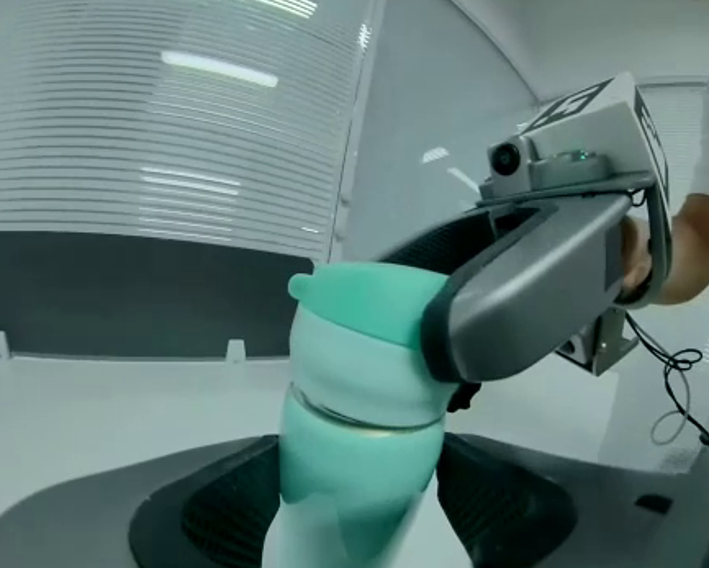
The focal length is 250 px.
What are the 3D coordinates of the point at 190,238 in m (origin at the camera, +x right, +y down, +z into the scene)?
(-0.346, -0.105, 0.477)

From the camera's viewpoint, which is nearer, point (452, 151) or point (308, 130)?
point (308, 130)

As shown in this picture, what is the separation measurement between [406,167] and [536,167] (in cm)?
73.0

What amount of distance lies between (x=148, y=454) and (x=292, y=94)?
2.525ft

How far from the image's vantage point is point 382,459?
5.5cm

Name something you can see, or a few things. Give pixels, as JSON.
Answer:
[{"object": "green bottle", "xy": [349, 560]}]

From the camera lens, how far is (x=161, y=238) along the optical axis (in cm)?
42.6

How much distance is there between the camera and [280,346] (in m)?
0.577

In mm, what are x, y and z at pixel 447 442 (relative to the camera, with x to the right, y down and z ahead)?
(32, 54, 70)

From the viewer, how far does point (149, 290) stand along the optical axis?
419 millimetres

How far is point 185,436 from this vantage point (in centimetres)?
25.3

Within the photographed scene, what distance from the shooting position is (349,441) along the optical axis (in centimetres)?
5.6

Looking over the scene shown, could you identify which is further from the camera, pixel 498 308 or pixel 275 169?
pixel 275 169

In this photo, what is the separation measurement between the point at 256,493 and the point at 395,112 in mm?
916

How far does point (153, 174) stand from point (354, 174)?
485mm

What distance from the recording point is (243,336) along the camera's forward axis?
527mm

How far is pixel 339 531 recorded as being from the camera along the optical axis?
0.058m

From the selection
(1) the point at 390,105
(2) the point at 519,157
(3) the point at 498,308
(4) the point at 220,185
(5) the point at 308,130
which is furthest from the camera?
(1) the point at 390,105
